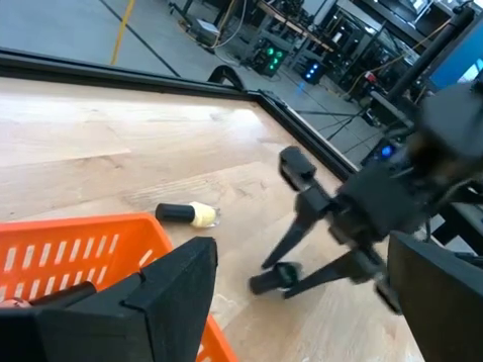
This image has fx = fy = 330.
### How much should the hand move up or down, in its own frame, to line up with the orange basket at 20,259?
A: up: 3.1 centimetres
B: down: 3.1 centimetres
B

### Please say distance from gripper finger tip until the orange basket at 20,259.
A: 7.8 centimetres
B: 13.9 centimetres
B

